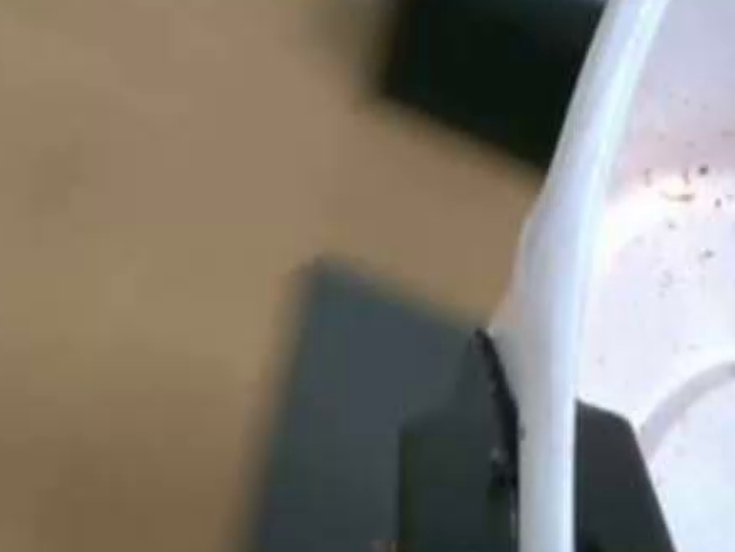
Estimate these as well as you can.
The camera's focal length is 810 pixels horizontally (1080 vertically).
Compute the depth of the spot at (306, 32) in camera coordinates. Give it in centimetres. It's about 55.4 centimetres away.
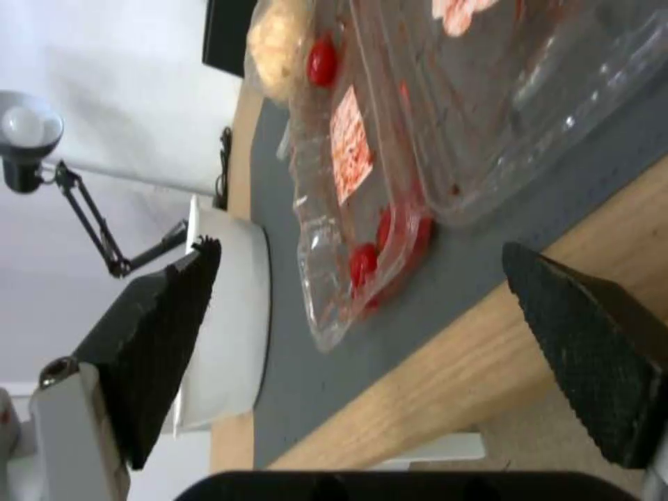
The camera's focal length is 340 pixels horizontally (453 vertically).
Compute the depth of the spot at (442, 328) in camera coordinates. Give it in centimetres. It's about 16.1 centimetres away.
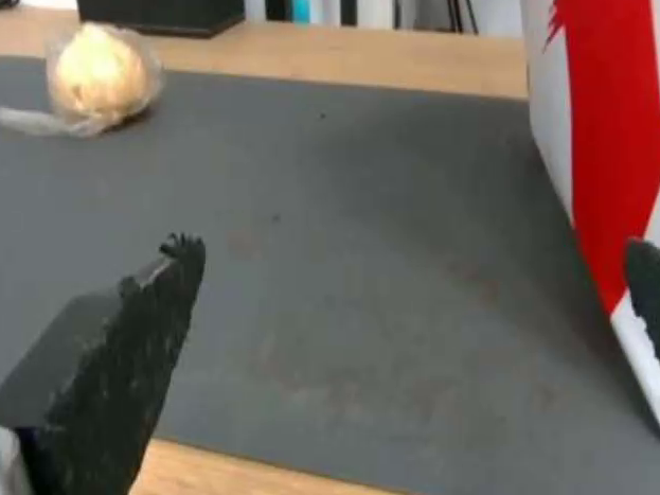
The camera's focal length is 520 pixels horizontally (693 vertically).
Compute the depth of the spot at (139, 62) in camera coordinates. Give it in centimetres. It's about 47.6 centimetres away.
